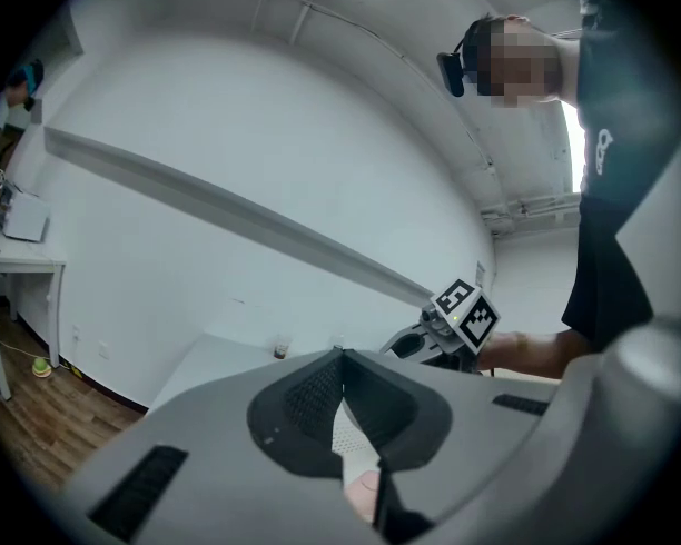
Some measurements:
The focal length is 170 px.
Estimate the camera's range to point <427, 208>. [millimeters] About 1372 millimeters from the camera.
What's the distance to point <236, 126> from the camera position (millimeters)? 643 millimeters.
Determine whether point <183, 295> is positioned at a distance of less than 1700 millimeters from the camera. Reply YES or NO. YES
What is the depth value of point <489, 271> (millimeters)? About 2238 millimeters.
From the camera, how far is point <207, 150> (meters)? Roughly 0.591 meters.
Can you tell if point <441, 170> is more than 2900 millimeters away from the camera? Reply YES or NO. NO
